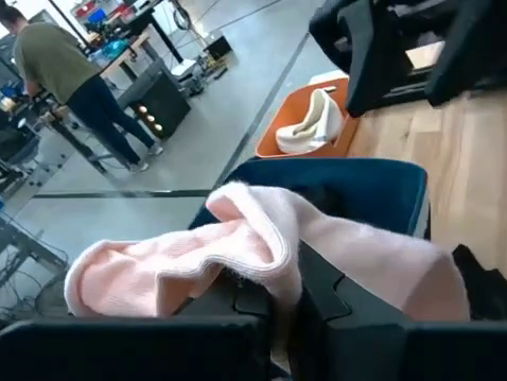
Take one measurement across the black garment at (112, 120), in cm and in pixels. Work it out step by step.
True size: about 30.9 cm
Edges: (99, 134), (123, 111)
Size in the image = sqrt((123 - 99)^2 + (134 - 111)^2) = 33 px
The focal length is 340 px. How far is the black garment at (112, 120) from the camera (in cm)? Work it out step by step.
Distance from the camera = focal length * true size / size in the image = 340 * 30.9 / 33 = 318.4 cm
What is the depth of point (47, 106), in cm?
342.4
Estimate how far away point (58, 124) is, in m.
3.54
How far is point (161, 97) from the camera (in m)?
3.53
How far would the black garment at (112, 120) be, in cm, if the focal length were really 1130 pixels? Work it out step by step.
Distance from the camera = focal length * true size / size in the image = 1130 * 30.9 / 33 = 1058.1 cm
